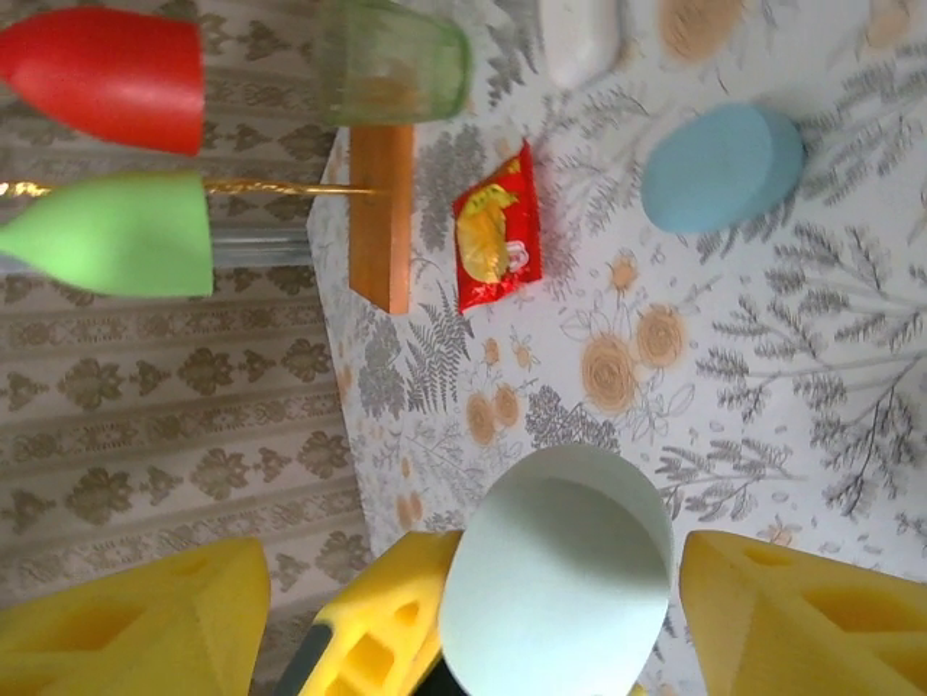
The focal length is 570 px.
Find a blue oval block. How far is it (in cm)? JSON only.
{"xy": [724, 167], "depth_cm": 20.1}
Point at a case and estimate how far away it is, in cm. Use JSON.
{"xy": [558, 580], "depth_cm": 9.8}
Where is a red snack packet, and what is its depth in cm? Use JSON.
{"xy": [496, 232], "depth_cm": 35.7}
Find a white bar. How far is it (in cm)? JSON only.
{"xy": [580, 36], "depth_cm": 26.5}
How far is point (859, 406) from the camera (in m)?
0.193
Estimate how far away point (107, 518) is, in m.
0.670
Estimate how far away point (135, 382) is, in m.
0.733
